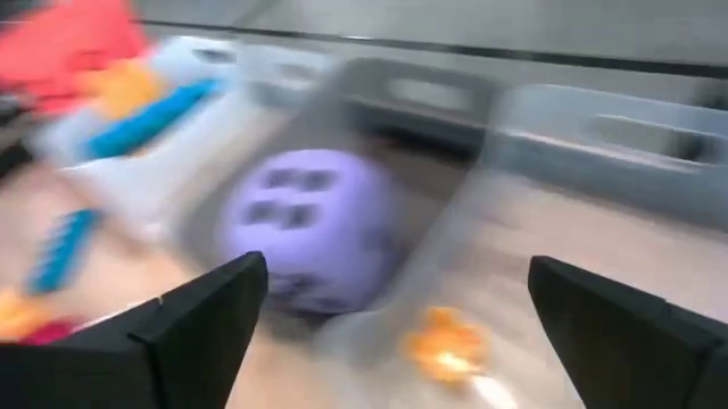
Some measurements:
| depth offset the spot at pixel (373,153) relative to the spot at pixel (279,215) (m) | 0.130 |
| the spot at pixel (447,336) distance from lens (m) | 0.209 |
| the spot at pixel (565,198) depth from viewpoint (m) | 0.249 |
| the spot at pixel (168,69) distance from lens (m) | 0.451 |
| the spot at pixel (342,382) z distance from camera (m) | 0.222 |
| depth of the spot at pixel (590,326) (m) | 0.082 |
| distance between the spot at pixel (565,198) and the spot at pixel (168,69) (m) | 0.457 |
